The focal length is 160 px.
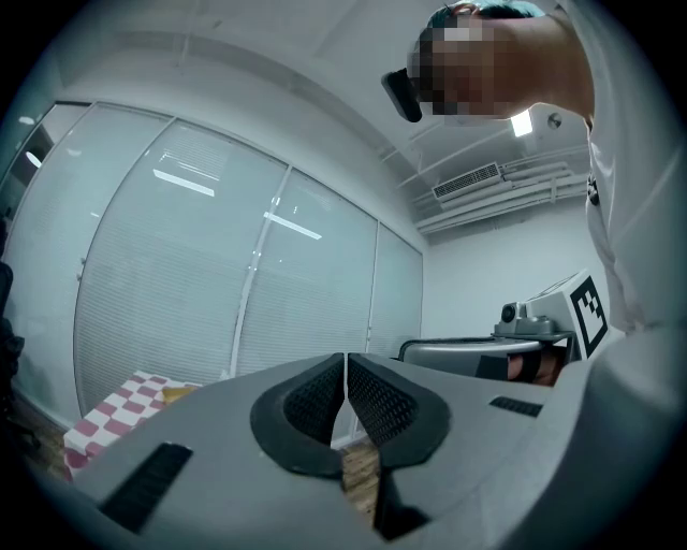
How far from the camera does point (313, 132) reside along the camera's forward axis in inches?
54.73

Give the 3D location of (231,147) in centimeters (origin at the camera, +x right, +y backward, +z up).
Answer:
(-85.4, -88.6, 93.5)

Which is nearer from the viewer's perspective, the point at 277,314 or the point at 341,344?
the point at 277,314

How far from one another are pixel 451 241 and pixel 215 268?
2.850 meters

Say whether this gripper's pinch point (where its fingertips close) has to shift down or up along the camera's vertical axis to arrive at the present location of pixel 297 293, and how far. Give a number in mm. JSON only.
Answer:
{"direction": "down", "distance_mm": 99}

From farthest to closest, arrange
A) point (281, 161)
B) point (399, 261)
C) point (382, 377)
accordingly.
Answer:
point (399, 261)
point (281, 161)
point (382, 377)

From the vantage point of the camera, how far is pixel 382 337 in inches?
60.48

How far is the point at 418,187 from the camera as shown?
7.771ft

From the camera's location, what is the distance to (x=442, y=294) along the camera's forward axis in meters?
2.062

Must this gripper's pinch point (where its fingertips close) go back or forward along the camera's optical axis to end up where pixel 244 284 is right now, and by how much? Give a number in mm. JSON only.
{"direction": "forward", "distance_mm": 780}

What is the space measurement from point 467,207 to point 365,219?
144.1 centimetres

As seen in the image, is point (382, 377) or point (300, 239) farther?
point (300, 239)

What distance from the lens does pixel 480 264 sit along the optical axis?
1.802m

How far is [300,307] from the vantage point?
1085mm

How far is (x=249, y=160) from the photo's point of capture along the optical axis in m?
0.976

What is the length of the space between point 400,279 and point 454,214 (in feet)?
4.036

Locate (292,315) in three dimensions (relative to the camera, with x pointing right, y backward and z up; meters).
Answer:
(-0.355, -1.044, -0.294)

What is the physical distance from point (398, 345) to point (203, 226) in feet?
6.700

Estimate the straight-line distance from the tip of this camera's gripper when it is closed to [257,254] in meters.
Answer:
1.035

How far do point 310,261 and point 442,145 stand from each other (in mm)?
2253

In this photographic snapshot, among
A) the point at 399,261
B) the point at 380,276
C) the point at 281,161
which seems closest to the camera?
the point at 281,161

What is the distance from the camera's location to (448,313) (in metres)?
1.923

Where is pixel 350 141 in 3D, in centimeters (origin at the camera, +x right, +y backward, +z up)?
(6.9, -173.2, 166.5)

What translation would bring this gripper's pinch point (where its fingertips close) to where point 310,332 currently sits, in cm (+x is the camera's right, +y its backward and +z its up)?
(-25.3, -99.0, -38.0)

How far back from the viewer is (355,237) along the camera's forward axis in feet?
4.989

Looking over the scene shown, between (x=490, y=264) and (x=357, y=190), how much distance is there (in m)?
1.926
